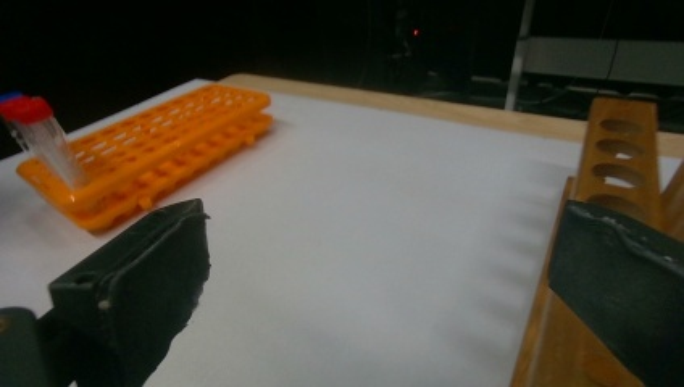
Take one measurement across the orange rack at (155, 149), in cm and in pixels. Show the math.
True size ~ 23.3 cm
Edge pixels: (49, 202), (268, 106)
Apparent size = sqrt((268 - 49)**2 + (202 - 106)**2) = 239 px
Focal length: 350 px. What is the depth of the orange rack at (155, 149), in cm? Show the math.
Distance from the camera = focal length * true size / apparent size = 350 * 23.3 / 239 = 34.1 cm
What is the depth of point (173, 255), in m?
0.070
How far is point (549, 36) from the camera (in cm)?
144.0
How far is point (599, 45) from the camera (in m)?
1.344
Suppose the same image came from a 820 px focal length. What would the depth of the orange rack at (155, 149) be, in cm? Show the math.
Distance from the camera = focal length * true size / apparent size = 820 * 23.3 / 239 = 79.9 cm
